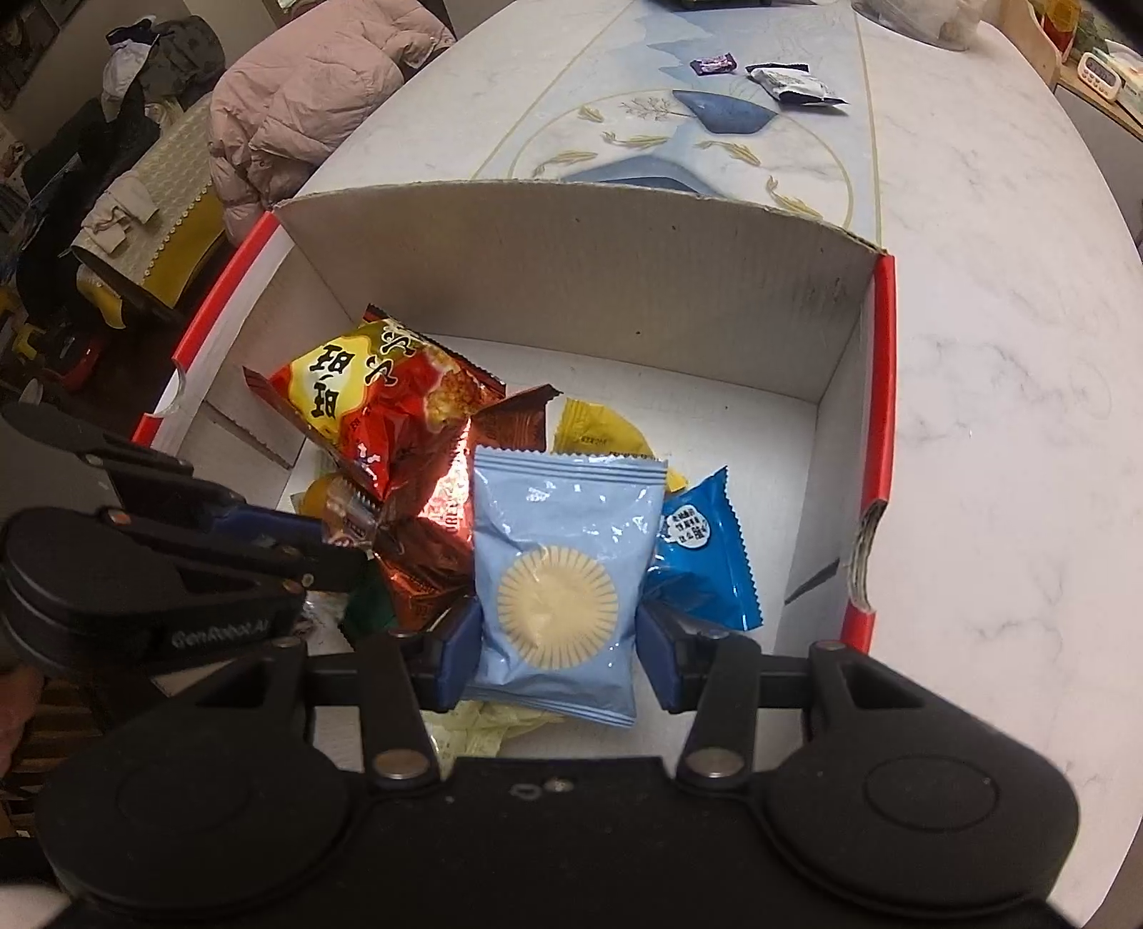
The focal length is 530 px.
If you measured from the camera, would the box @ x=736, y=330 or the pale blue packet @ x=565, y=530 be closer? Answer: pale blue packet
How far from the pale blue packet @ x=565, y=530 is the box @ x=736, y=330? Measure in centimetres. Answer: 13
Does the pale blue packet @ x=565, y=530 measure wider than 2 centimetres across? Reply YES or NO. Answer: YES
